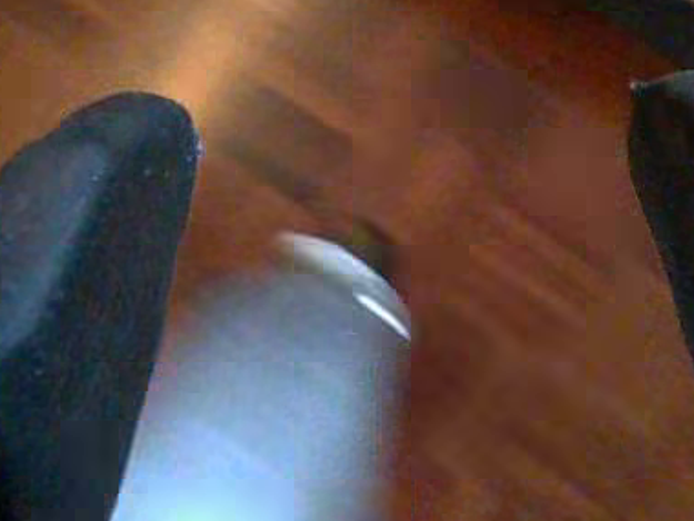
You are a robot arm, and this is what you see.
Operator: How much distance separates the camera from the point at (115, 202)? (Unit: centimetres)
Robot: 7.2 cm
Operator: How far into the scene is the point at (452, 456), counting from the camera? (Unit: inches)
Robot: 27.6 in
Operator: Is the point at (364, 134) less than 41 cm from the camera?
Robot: no
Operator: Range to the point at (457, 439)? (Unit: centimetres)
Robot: 69.5 cm
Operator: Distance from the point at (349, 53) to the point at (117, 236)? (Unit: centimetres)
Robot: 58.3 cm
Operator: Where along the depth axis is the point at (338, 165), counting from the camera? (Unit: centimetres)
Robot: 65.3 cm
